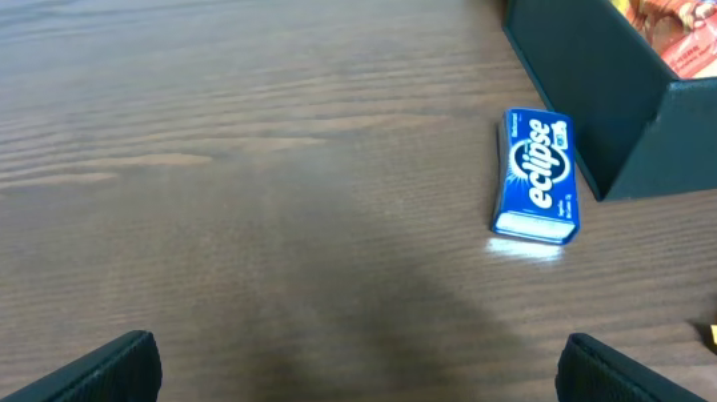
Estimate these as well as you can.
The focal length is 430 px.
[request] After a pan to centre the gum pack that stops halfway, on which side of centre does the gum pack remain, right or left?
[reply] right
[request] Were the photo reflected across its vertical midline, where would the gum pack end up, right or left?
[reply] left
